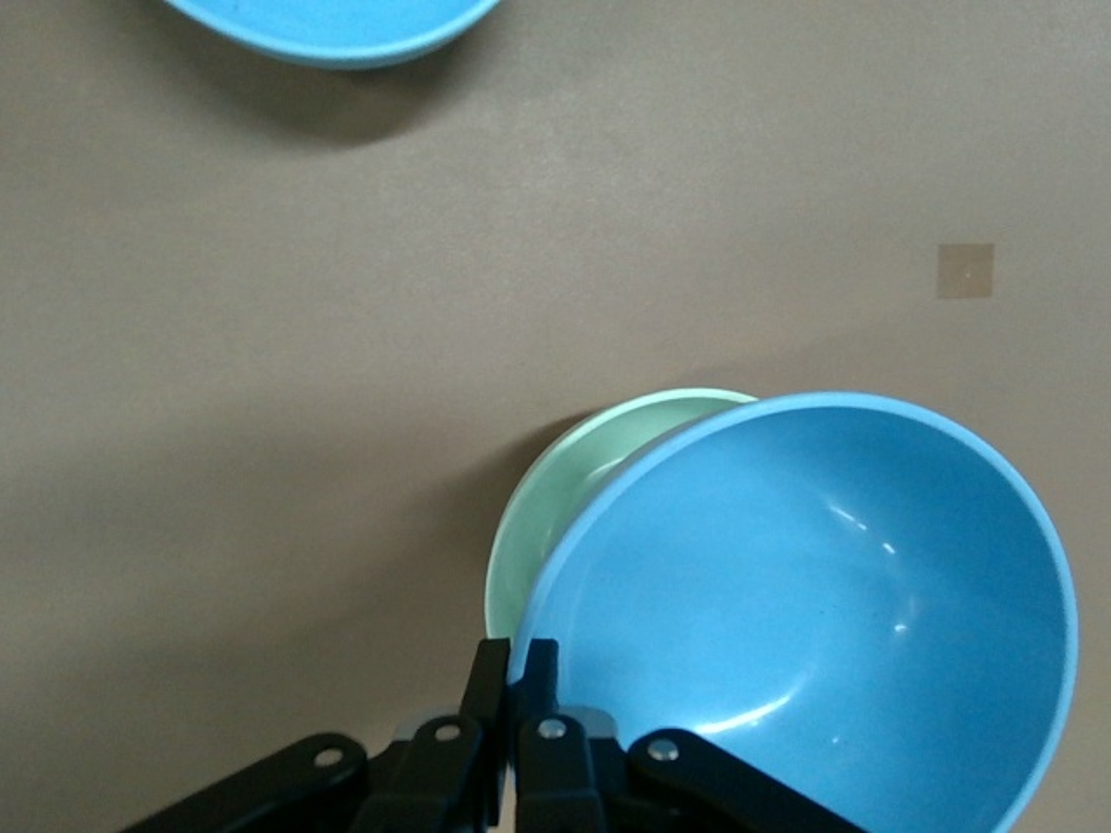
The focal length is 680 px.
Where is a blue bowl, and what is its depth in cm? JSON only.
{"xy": [820, 582], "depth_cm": 18.4}
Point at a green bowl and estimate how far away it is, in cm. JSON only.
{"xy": [568, 472], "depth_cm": 23.8}
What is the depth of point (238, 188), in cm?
22.5
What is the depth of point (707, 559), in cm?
18.2
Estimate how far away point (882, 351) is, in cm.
29.4
